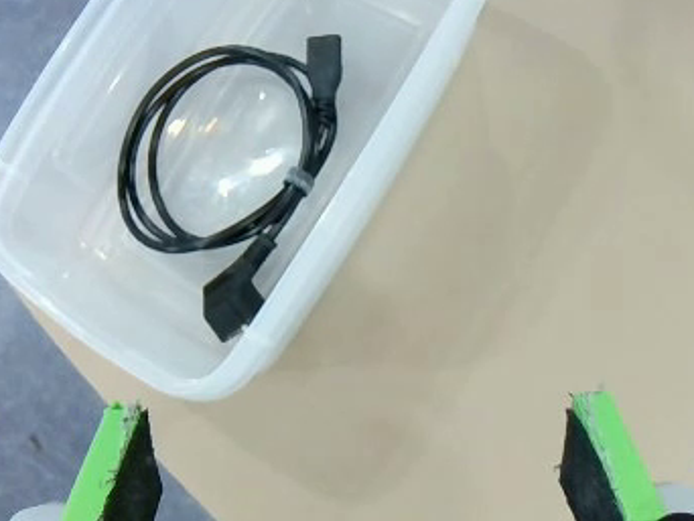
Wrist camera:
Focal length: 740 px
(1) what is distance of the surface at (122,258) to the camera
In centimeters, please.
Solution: Approx. 49.6 cm.
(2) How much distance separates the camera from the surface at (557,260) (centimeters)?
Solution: Approx. 45.3 cm.
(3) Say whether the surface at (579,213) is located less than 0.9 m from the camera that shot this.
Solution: Yes.
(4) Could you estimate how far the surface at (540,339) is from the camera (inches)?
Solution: Approx. 17.6 in.
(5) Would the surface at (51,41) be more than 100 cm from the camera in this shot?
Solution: Yes.
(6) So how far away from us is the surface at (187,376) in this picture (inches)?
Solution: Approx. 15.1 in.
